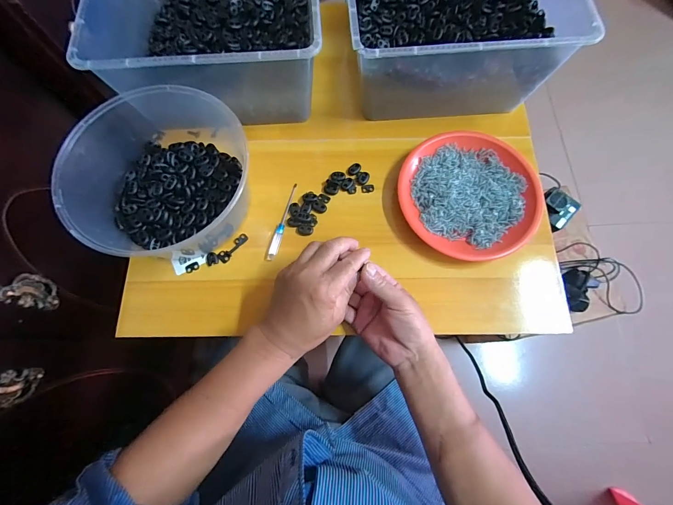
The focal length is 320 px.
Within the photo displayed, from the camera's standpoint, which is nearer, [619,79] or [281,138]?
[281,138]

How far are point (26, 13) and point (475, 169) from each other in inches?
23.45

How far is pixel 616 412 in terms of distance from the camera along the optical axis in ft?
2.734

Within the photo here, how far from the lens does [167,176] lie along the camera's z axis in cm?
45.4

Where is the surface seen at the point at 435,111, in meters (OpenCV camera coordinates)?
(0.153, -0.219, 0.492)

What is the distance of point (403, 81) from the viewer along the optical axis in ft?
1.407

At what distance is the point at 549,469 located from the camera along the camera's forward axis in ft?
2.624

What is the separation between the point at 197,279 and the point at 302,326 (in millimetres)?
196

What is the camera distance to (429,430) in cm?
34.1

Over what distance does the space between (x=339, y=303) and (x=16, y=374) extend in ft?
1.309

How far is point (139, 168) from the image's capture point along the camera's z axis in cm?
46.1

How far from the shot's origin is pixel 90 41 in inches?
15.60

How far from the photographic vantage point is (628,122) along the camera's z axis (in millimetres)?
1536

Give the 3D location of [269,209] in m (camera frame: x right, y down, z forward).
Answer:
(-0.098, -0.063, 0.464)

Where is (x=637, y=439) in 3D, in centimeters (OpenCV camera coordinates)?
(76.9, 47.8, 81.2)

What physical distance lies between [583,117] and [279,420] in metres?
2.180

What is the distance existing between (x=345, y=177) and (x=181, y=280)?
27.5 centimetres

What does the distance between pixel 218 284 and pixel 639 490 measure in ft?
3.619

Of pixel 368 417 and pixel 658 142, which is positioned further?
pixel 658 142

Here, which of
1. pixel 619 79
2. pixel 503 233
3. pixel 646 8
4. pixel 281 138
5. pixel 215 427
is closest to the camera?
pixel 215 427

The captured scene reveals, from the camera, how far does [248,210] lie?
18.10 inches

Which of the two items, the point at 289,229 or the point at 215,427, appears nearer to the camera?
the point at 215,427

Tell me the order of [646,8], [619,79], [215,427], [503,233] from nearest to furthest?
[215,427], [503,233], [646,8], [619,79]
